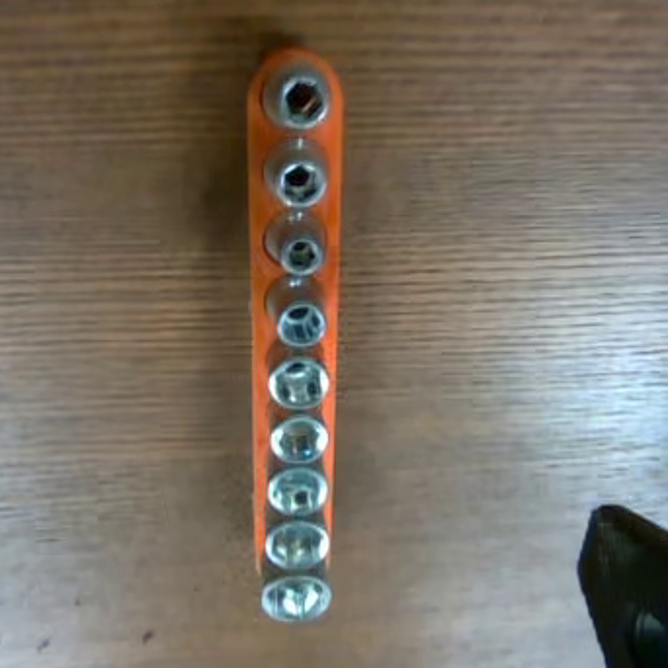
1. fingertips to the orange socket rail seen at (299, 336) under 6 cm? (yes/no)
yes
